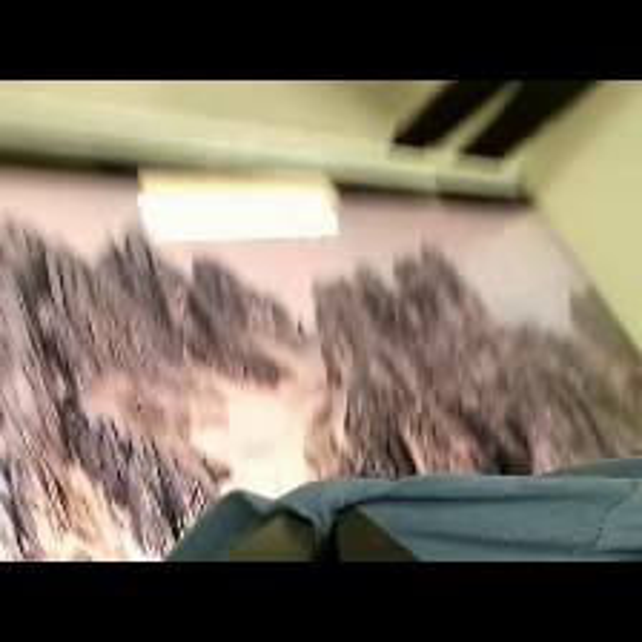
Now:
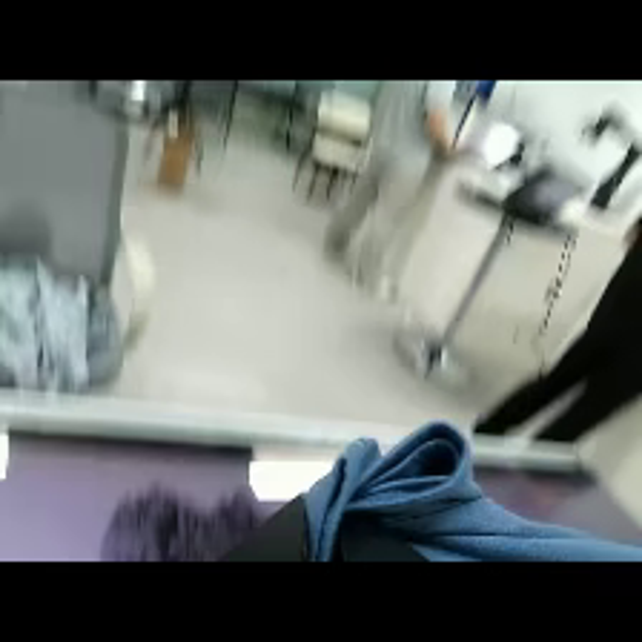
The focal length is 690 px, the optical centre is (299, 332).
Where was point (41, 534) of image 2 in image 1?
out of view
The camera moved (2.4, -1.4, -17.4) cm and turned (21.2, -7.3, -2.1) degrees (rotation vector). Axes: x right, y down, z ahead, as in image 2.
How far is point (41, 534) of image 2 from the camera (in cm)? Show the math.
In image 1: out of view, so can't triangulate
Depth ≈ 72.2 cm
